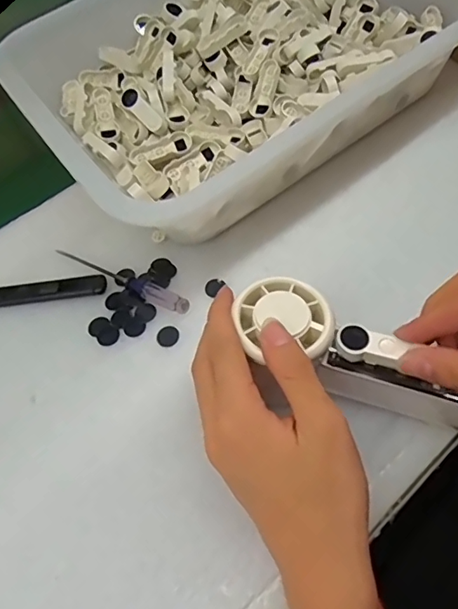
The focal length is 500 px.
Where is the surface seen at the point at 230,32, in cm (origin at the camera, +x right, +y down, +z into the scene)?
(0.1, -23.8, 41.5)

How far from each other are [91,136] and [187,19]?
0.139m

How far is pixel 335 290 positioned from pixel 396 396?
3.45 inches

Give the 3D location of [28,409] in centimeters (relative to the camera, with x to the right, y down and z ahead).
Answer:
(-12.9, 6.7, 33.8)

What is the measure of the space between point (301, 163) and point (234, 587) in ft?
0.899

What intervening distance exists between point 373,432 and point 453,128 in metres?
0.269

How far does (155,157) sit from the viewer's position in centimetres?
39.0

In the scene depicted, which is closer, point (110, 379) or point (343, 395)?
point (343, 395)

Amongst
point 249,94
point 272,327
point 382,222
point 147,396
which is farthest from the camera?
point 249,94

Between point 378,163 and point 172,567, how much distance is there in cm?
31.9

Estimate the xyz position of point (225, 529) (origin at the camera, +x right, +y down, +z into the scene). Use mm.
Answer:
(-1, 122, 286)

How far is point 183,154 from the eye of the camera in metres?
0.387

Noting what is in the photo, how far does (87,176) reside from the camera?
1.039 feet

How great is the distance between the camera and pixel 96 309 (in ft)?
1.193

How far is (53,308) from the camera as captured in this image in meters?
0.364

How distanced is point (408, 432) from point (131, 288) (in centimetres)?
20.5

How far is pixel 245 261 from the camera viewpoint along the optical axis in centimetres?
36.8

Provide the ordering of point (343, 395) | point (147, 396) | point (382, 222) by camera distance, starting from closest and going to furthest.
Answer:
point (343, 395)
point (147, 396)
point (382, 222)

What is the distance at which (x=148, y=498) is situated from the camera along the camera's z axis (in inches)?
11.78

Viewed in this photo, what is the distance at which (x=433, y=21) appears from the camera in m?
0.395

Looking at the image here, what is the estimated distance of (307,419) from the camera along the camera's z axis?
0.232 m

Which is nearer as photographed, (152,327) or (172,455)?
(172,455)

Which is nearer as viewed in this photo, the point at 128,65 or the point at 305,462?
the point at 305,462
